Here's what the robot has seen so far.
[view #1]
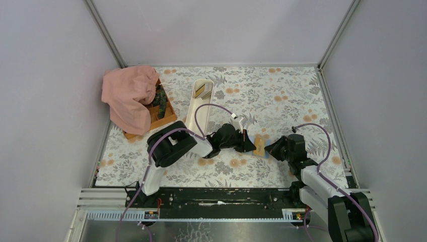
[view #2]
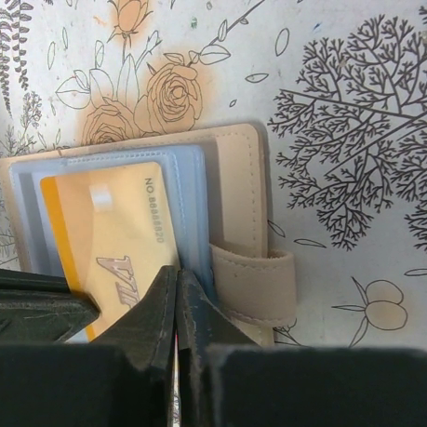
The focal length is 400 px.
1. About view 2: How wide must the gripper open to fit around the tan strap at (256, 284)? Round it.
~1 inch
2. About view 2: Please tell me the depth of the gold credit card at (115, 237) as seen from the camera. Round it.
~6 inches
